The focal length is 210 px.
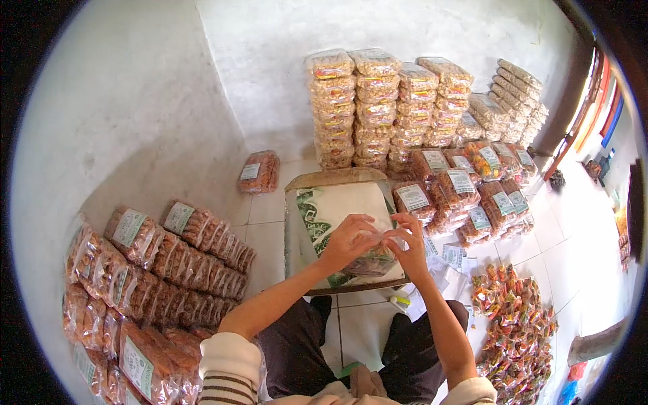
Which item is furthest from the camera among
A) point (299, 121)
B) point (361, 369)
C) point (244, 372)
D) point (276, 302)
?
point (299, 121)

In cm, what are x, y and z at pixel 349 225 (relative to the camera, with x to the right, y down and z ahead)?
(4.3, 2.7, 39.0)

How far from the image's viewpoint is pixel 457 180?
627 mm

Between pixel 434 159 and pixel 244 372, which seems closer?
pixel 244 372

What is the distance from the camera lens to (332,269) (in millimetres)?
380

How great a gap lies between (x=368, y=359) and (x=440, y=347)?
41.0 centimetres

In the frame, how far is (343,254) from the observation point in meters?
0.379

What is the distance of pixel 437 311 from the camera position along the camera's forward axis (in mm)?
311

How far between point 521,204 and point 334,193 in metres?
0.823

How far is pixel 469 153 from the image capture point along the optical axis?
752 millimetres

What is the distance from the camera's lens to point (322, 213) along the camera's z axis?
0.726 meters

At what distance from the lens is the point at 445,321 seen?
0.290 meters

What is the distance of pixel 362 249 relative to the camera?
1.249 feet

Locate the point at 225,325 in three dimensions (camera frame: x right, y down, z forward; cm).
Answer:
(-15.9, 18.1, 26.0)

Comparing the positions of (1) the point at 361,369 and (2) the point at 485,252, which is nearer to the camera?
(1) the point at 361,369

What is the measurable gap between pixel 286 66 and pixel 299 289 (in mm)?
851

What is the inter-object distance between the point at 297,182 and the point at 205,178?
39.7 cm

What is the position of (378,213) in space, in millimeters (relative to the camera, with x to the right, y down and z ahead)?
(179, 11, 701)

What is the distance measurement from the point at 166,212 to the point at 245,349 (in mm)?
550

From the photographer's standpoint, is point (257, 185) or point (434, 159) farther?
point (257, 185)

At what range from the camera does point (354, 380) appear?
33.0 cm

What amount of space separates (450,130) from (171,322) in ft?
3.925

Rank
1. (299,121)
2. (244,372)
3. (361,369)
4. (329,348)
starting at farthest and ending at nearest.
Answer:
(299,121) → (329,348) → (361,369) → (244,372)
